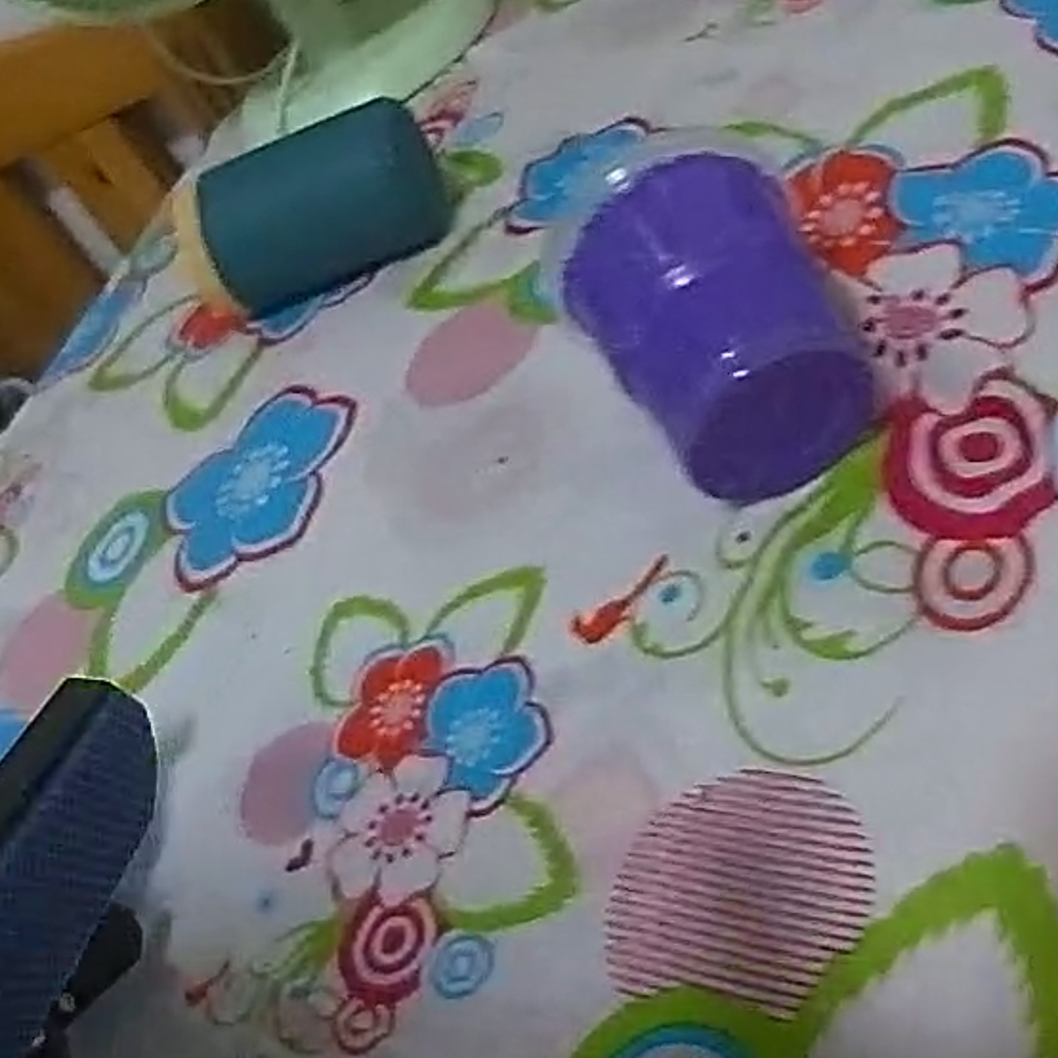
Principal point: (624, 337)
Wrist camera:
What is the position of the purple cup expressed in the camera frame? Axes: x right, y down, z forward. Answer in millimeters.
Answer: (26, -12, 282)
